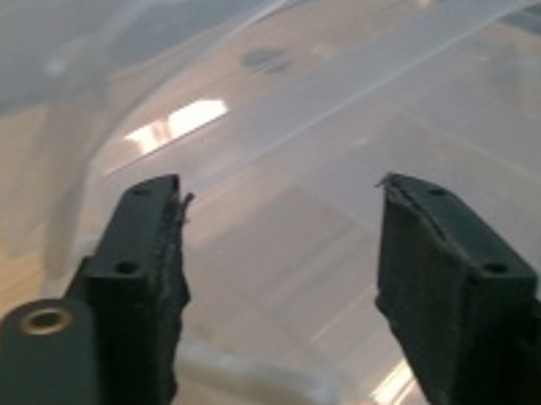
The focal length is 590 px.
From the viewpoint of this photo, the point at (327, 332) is 12.7 in away.
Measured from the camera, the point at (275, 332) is 12.6 in away.
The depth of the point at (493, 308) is 2.9 in.
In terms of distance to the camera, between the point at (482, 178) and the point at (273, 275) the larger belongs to the point at (482, 178).
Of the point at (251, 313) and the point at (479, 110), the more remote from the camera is the point at (479, 110).
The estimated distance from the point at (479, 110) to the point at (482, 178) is 3.3 in.
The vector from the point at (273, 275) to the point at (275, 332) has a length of 1.5 in.
